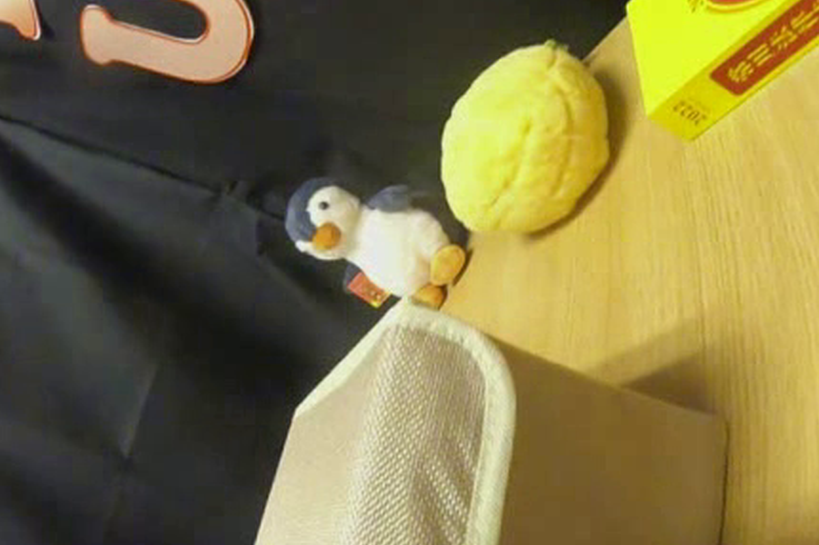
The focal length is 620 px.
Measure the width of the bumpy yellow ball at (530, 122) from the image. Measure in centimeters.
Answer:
12.5 centimeters.
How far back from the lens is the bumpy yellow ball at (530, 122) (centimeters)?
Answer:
42.7 centimeters.
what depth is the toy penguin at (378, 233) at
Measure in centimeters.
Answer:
66.8 centimeters.
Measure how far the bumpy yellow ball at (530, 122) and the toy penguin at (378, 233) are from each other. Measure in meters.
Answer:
0.279 meters.
